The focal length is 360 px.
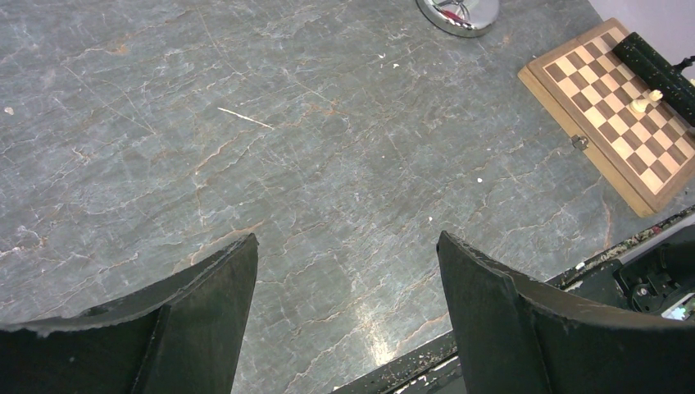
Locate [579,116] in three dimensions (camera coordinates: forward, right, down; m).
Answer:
(0.538, 0.346, -0.126)

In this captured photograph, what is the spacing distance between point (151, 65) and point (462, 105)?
0.412 metres

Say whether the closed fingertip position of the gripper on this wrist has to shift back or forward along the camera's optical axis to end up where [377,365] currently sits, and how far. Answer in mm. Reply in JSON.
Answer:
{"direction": "forward", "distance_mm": 208}

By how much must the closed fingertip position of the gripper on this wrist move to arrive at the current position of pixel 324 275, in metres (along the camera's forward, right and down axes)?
(0.228, -0.028, 0.063)

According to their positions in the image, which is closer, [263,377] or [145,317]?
[145,317]

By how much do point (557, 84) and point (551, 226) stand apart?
23.3cm

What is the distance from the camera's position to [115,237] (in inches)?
13.41

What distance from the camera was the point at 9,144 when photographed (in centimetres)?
34.7

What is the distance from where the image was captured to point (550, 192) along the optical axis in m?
0.498

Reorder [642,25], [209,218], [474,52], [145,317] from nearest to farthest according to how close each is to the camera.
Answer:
[145,317] < [209,218] < [474,52] < [642,25]

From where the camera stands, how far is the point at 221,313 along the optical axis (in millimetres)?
106

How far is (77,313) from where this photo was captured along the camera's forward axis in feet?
1.021

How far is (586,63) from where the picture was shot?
59.0cm

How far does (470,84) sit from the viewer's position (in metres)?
0.537

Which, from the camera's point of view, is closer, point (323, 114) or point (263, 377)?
point (263, 377)

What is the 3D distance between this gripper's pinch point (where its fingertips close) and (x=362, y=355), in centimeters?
25.1

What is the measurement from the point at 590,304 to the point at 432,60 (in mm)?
517

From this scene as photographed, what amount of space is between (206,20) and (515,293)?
0.509m

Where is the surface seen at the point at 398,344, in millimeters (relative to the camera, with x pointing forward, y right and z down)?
(370, 47, 152)

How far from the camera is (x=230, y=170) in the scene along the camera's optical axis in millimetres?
394

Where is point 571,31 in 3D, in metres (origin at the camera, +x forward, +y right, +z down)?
(0.656, 0.408, -0.312)

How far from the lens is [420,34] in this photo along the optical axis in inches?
21.68

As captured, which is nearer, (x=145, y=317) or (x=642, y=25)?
(x=145, y=317)

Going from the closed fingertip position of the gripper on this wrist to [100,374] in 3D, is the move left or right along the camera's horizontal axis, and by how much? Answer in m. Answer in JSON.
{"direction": "left", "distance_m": 0.039}

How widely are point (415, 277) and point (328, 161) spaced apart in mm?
170

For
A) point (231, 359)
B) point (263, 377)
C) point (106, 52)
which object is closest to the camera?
point (231, 359)

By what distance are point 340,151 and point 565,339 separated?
38.8 cm
